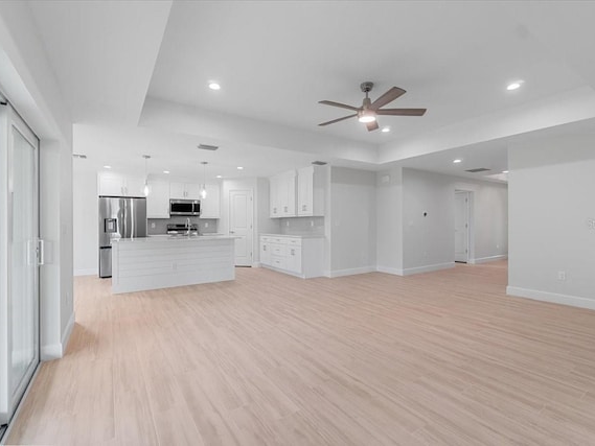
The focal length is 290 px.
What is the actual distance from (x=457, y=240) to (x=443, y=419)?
835cm

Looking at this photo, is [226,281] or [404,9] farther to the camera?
[226,281]

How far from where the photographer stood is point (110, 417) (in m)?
1.82

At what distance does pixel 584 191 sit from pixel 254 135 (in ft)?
16.0

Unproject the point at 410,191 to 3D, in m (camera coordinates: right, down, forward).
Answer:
(2.65, -0.73, 6.70)

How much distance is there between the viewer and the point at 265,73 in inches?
127

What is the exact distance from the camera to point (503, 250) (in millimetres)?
9136

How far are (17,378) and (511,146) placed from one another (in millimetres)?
6530

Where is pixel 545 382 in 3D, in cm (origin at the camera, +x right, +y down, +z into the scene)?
(185, 119, 211)

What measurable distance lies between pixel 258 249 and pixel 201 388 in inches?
240

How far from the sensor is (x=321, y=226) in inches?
270

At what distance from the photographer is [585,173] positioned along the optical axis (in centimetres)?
399

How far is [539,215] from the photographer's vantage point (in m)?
4.41

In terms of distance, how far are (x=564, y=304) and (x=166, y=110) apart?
20.6 feet

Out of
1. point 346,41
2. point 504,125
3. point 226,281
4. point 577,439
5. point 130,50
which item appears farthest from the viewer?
point 226,281

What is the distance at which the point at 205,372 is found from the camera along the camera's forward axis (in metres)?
2.35

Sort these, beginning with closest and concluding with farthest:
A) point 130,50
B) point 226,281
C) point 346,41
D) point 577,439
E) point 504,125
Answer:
point 577,439 → point 130,50 → point 346,41 → point 504,125 → point 226,281

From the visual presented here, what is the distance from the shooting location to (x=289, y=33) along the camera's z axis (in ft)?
8.33

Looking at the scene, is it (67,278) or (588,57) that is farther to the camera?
(67,278)

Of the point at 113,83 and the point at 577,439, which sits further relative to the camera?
the point at 113,83

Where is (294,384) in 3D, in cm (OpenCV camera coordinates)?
(-2, 120, 215)

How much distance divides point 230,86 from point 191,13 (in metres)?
1.23

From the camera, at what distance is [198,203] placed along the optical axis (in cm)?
823
